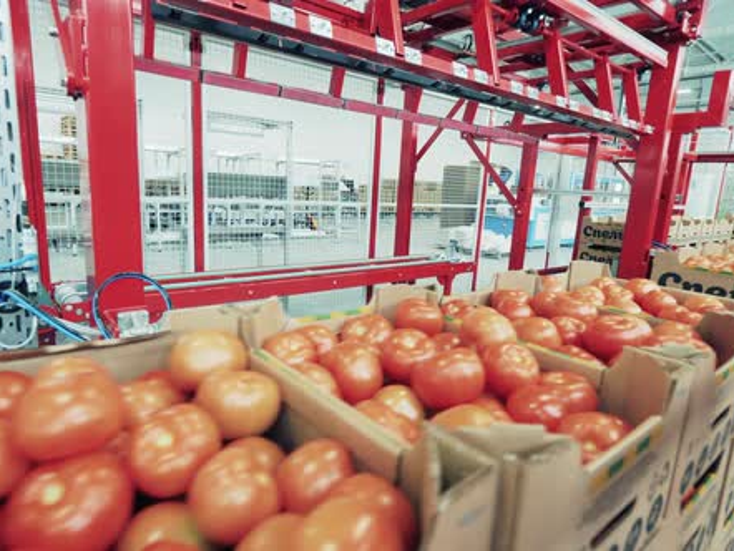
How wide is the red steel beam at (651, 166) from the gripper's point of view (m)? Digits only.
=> 0.11
